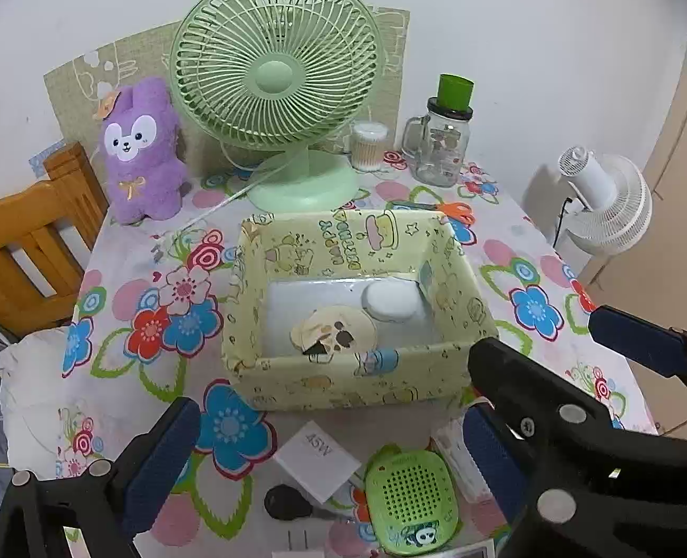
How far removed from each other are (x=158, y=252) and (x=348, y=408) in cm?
32.5

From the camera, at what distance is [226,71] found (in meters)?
0.246

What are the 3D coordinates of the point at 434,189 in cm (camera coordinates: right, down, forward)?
(15.2, -15.1, 51.4)

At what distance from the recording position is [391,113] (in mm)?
545

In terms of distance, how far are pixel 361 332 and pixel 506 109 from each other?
2.039 ft

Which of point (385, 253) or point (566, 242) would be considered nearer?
point (385, 253)

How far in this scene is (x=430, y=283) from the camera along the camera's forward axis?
326 mm

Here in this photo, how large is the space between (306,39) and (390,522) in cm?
41.8

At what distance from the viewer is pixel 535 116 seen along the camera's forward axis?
60.9 centimetres

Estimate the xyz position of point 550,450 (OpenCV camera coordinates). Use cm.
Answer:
(4.5, 3.5, 5.2)

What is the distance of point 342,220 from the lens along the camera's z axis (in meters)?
0.303

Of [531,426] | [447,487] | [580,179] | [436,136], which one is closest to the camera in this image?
[531,426]

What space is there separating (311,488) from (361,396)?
0.084 metres

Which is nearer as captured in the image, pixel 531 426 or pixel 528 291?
pixel 531 426

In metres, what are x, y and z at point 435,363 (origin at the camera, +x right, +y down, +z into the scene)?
(0.064, 0.057, 0.213)

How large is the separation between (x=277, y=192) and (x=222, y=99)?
0.189 meters

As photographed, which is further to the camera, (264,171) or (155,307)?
(264,171)

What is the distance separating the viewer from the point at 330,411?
273mm

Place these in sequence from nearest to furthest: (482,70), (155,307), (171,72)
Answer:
1. (171,72)
2. (155,307)
3. (482,70)

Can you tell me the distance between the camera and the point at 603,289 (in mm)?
1083

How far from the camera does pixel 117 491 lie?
5.4 cm

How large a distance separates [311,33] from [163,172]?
296 millimetres

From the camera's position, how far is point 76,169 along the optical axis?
375 mm
